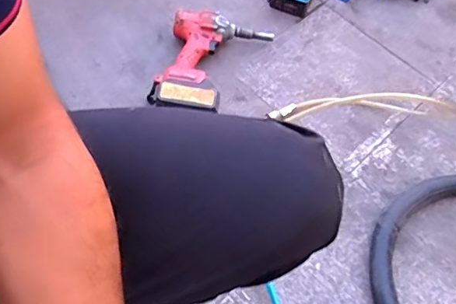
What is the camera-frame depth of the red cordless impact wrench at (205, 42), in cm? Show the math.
Edge pixels: (214, 12), (182, 107)
True size across the view ≈ 19.8 cm
Size in the image = √((214 − 182)² + (107 − 12)²) = 100 px
Focal length ≈ 490 px
Depth = focal length × true size / size in the image = 490 × 19.8 / 100 = 97.0 cm
